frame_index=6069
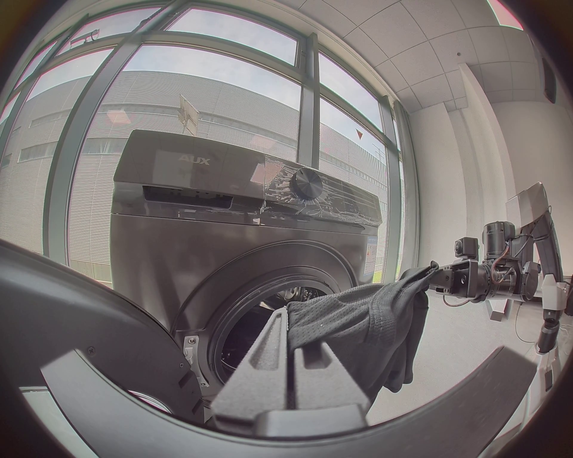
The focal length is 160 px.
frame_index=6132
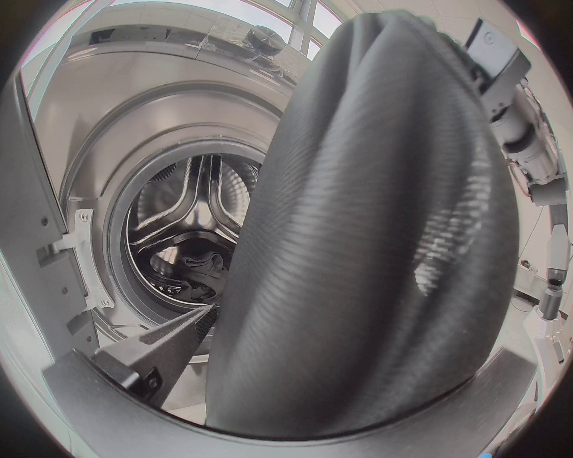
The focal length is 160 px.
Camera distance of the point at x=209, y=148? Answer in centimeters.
16.8 centimeters
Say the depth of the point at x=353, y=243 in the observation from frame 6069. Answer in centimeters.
37.3 centimeters
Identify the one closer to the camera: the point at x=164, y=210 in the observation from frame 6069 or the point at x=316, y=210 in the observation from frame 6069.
The point at x=164, y=210 in the observation from frame 6069
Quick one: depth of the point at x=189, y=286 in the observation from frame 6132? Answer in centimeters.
27.7 centimeters
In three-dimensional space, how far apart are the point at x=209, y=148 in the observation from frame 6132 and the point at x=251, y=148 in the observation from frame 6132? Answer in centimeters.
5.9 centimeters
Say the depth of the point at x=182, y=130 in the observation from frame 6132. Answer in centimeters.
14.5 centimeters
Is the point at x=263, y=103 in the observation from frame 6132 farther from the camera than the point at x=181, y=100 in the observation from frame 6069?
Nope
